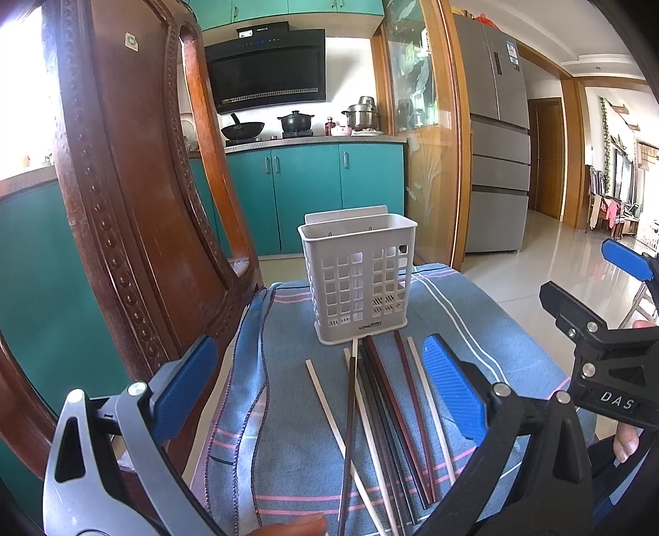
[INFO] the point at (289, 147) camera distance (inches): 57.0
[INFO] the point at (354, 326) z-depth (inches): 14.0
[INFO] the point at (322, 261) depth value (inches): 11.9
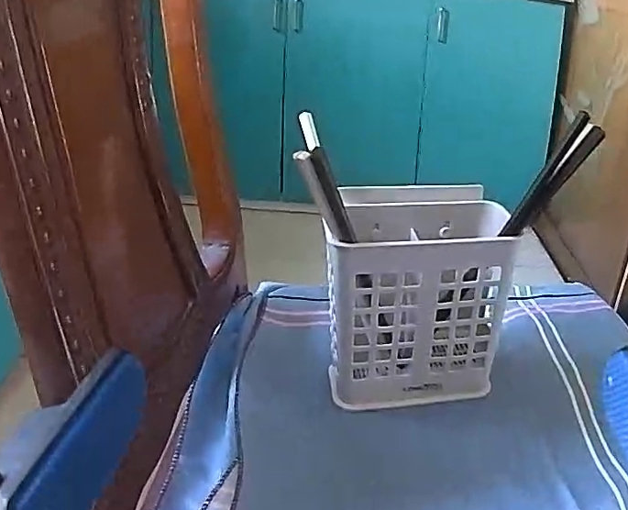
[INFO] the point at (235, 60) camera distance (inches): 62.9
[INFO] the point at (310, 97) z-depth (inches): 64.9
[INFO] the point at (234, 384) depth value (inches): 17.3
